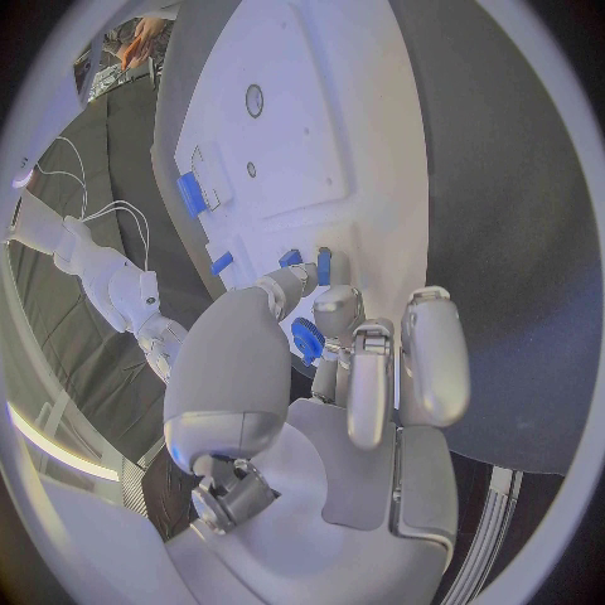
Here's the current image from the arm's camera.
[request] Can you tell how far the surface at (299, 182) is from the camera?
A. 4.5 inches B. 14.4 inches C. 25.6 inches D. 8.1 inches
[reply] A
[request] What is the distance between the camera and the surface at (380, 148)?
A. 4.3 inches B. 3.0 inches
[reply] B
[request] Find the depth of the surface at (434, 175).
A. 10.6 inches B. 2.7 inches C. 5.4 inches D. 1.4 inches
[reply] B
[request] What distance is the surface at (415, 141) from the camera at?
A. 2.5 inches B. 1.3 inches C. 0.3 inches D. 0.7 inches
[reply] A
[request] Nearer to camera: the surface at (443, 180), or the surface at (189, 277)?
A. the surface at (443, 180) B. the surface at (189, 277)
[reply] A
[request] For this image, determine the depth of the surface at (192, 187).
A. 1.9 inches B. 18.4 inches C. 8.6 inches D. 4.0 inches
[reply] C
